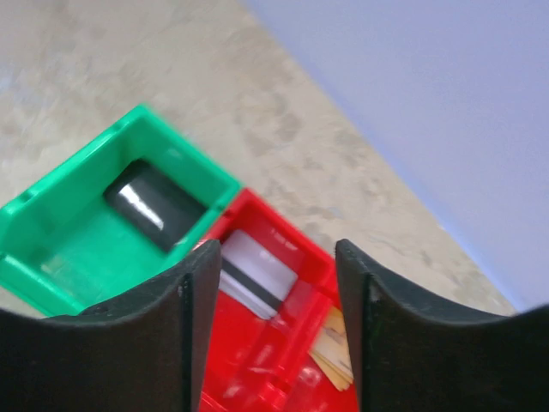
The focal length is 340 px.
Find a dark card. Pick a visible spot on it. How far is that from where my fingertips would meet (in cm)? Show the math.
Where the fingertips would meet: at (277, 246), depth: about 15.0 cm
Dark card: at (154, 204), depth: about 34.3 cm
Forward = object depth - fingertip depth = 34.3 - 15.0 = 19.3 cm
Right of the fingertips: about -12.7 cm
Down from the fingertips: about -2.2 cm
Total distance = sqrt(forward^2 + right^2 + down^2) = sqrt(19.3^2 + (-12.7)^2 + (-2.2)^2) = 23.2 cm
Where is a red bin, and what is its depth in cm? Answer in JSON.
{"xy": [257, 368], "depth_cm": 31.2}
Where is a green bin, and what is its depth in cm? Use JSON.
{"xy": [78, 258], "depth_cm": 30.9}
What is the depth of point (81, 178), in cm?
28.0
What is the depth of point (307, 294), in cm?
32.7
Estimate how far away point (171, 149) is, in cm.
31.5
